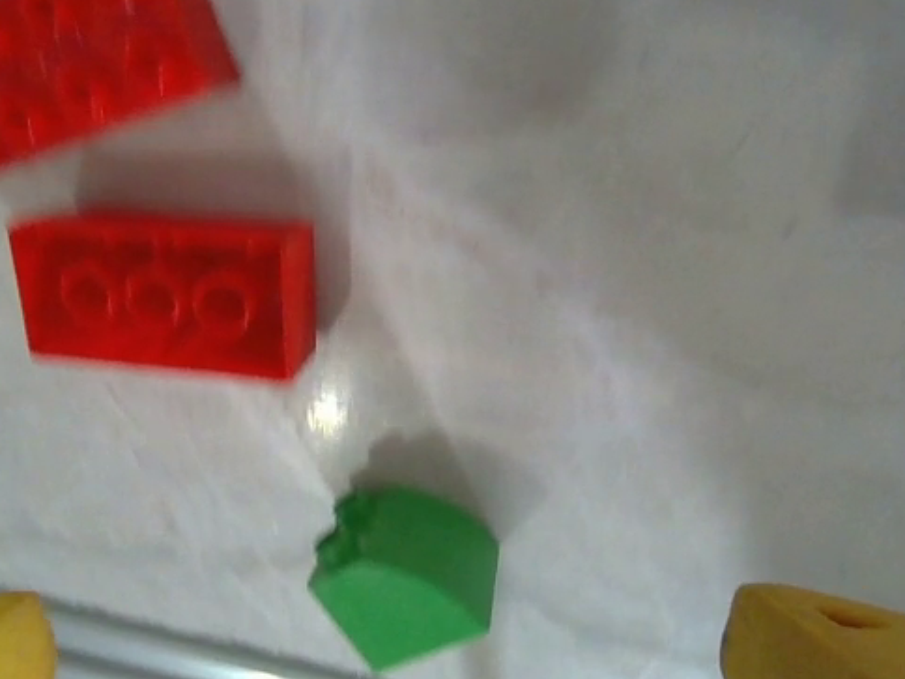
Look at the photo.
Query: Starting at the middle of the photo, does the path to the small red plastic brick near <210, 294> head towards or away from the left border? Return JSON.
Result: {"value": "towards"}
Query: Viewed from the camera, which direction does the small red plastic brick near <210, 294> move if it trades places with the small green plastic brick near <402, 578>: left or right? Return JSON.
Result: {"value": "right"}
